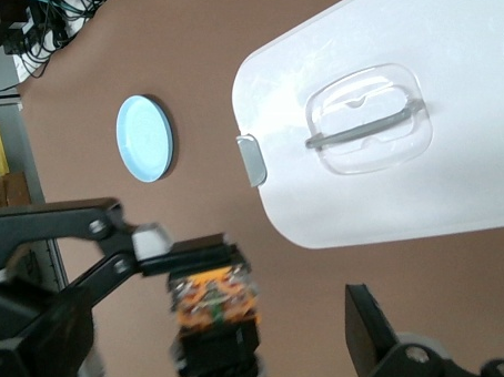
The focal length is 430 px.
### The switch near (214,299) sideways from the fingers: how far? Measure in m. Number only. Positive means right.
-0.007

### distance camera the switch near (214,299)
Measure in m. Number only.
0.241

### tell me up or down in the wrist image to point at the switch near (214,299)
down

